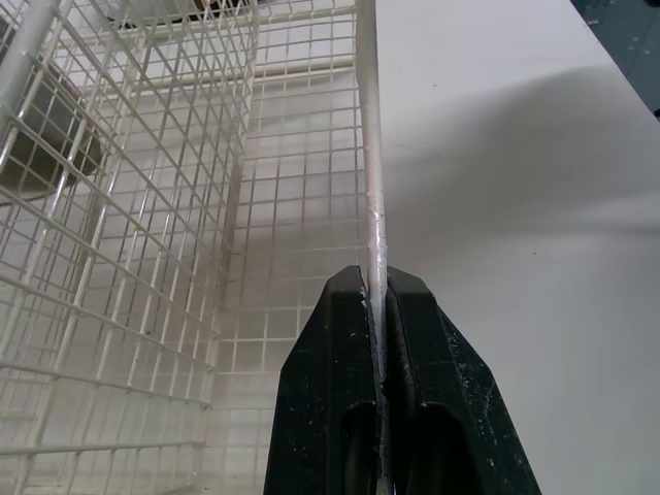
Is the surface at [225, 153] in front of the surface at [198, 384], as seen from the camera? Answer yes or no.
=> No.
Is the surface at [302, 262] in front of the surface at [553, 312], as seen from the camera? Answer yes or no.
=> No.
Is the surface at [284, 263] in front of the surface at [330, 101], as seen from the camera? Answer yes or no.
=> Yes.
